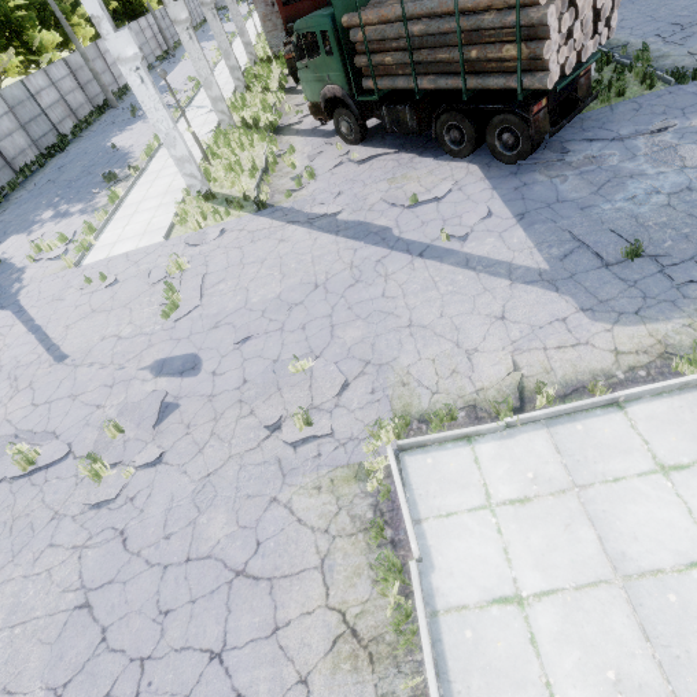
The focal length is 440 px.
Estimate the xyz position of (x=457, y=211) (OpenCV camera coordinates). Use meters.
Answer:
(2.54, -3.17, 9.99)

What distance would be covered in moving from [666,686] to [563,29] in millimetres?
10437

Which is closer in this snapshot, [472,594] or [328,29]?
[472,594]

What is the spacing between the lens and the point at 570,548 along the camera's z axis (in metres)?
4.78

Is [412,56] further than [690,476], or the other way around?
[412,56]

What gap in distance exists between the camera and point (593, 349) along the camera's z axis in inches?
252

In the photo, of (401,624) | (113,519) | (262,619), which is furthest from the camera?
(113,519)

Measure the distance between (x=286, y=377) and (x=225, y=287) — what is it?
3.84 metres

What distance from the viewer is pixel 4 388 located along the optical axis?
406 inches

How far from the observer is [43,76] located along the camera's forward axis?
28.8 m

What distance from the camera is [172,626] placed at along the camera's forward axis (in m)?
5.51

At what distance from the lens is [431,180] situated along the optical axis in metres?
11.3

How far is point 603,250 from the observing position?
770 cm

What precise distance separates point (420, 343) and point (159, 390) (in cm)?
488

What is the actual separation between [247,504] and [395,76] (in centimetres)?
1098

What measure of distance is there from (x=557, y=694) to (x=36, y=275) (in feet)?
55.2

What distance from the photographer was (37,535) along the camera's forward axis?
7094 millimetres

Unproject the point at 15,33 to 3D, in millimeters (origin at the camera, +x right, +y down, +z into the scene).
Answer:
(-23191, -22054, 30848)

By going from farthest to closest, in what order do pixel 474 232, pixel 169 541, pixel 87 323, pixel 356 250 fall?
1. pixel 87 323
2. pixel 356 250
3. pixel 474 232
4. pixel 169 541

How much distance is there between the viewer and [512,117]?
992cm

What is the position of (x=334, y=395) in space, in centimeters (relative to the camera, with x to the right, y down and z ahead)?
(-22, 76, 723)

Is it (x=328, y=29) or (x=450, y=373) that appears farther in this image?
(x=328, y=29)

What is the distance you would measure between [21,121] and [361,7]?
24856 mm
